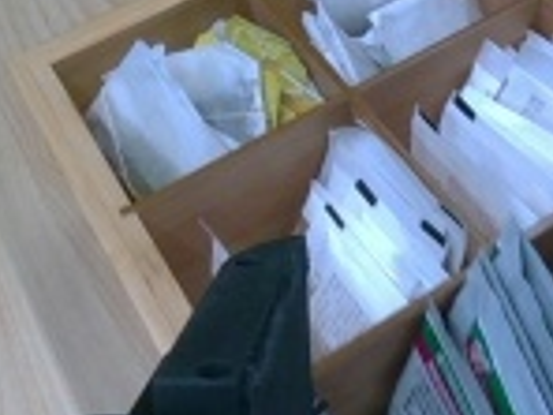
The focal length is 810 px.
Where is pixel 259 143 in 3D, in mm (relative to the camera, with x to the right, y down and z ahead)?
(-4, -18, 231)

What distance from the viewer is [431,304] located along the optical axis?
0.622ft

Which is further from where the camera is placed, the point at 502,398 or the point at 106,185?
the point at 106,185

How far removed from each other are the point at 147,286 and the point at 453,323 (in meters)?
0.078

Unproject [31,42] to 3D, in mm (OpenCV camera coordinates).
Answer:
(-109, -75, 396)

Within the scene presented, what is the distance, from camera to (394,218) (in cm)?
22.0

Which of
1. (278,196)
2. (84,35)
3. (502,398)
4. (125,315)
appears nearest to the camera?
(502,398)

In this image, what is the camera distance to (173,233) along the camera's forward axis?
0.237m

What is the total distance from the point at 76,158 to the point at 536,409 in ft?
0.485

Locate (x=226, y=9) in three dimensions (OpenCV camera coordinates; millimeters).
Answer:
(-15, -66, 280)

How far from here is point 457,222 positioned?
20.5 centimetres

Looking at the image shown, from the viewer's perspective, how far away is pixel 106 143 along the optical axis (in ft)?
0.872

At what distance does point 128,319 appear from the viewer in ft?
0.967

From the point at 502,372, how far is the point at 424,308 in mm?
28

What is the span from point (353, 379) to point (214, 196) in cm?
7.0

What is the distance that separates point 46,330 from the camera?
0.300m

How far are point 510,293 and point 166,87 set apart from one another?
0.125 meters

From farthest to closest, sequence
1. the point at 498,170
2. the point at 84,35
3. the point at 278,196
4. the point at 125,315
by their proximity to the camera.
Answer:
1. the point at 125,315
2. the point at 84,35
3. the point at 278,196
4. the point at 498,170

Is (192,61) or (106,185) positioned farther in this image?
(192,61)

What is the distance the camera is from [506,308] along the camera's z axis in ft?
0.565

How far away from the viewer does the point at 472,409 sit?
17.3cm

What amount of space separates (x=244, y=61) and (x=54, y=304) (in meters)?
0.117

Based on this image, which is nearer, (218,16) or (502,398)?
(502,398)
